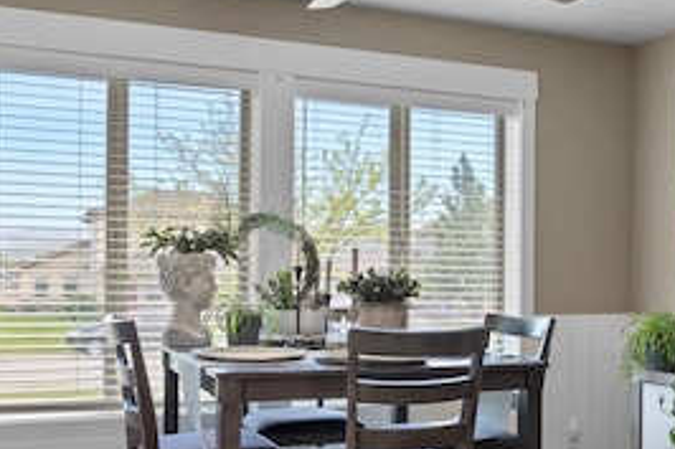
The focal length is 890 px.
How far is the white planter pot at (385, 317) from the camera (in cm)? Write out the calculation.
Edges: (355, 314), (409, 315)
Physical size ≈ 17.3 cm
Size in the image = sqrt((409 - 355)^2 + (315 - 314)^2) = 54 px
Distance from the camera = focal length * physical size / size in the image = 890 * 17.3 / 54 = 285.1 cm
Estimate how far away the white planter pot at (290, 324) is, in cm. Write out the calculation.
Edges: (262, 324), (327, 322)
Physical size ≈ 22.6 cm
Size in the image = sqrt((327 - 262)^2 + (324 - 322)^2) = 65 px
Distance from the camera = focal length * physical size / size in the image = 890 * 22.6 / 65 = 309.4 cm
